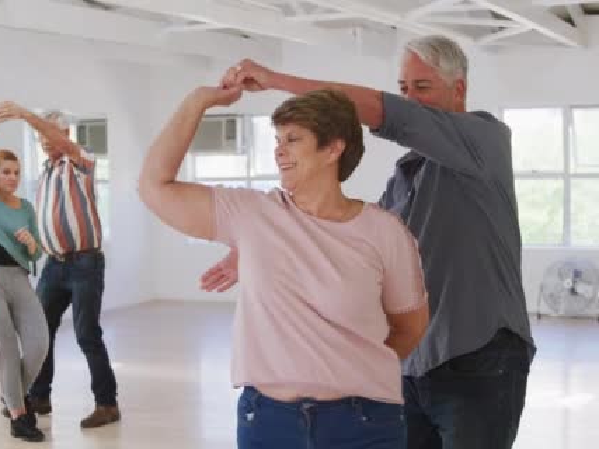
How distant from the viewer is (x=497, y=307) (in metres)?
2.33

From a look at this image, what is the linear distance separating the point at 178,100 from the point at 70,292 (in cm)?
595

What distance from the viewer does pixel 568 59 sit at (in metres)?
9.89

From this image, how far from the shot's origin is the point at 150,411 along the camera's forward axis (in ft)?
19.2

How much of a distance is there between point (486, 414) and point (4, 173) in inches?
140

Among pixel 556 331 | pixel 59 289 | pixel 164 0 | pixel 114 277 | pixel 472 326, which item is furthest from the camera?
pixel 114 277

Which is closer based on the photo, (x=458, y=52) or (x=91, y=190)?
(x=458, y=52)

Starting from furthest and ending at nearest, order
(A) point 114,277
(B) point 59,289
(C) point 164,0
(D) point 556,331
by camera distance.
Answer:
1. (A) point 114,277
2. (D) point 556,331
3. (C) point 164,0
4. (B) point 59,289

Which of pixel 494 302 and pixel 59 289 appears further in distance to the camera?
pixel 59 289

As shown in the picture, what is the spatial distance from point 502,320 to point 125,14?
7266 mm

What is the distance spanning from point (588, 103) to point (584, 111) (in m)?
0.17

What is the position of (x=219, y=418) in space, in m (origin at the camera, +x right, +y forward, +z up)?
(-0.44, 5.65, -1.07)

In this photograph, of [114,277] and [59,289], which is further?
[114,277]

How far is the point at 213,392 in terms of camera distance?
6376 mm

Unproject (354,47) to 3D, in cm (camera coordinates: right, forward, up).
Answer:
(52, 972, 168)

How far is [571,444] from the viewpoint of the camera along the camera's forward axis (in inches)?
203

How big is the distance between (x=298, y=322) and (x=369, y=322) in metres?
0.13

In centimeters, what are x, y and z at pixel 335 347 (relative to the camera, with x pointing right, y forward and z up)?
(6, 182, -22)

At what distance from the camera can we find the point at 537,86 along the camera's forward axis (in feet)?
32.9

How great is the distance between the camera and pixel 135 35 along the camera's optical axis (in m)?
8.61

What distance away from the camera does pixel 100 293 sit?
5.52 m

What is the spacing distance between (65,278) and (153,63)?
5.30 metres

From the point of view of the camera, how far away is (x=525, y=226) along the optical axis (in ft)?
34.2
